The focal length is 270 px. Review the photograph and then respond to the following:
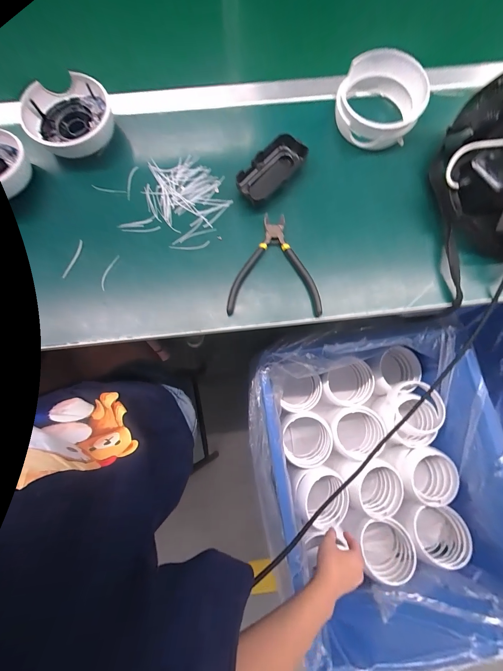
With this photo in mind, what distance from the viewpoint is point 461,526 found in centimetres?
54.4

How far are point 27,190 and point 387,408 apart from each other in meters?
0.767

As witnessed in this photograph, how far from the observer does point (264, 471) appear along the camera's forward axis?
1.626 ft

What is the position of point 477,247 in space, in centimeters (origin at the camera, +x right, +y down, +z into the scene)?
(30.4, -11.8, 35.9)

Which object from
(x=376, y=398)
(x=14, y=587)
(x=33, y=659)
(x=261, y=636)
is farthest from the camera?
(x=376, y=398)

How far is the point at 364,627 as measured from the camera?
47.3 centimetres

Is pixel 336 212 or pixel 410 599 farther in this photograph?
pixel 410 599

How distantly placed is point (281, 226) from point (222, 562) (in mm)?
378

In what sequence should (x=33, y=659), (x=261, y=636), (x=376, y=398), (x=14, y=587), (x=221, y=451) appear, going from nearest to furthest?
(x=33, y=659), (x=14, y=587), (x=261, y=636), (x=376, y=398), (x=221, y=451)

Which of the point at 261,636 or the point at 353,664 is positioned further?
the point at 353,664

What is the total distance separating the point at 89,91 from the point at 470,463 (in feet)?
2.956

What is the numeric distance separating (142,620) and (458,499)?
0.643 metres

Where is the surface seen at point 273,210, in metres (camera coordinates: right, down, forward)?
(0.033, -0.189, 0.401)

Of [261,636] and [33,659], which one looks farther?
[261,636]

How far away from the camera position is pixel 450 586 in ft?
1.718

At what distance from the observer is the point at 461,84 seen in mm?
438

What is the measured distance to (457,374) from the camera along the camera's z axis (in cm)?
54.3

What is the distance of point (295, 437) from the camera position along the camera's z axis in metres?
0.656

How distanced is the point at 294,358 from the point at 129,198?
377 mm

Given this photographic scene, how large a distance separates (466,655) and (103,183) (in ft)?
2.963

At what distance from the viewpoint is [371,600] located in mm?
504

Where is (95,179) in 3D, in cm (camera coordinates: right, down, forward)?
(-22.2, -22.3, 38.0)

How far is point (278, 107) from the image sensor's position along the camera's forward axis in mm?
419
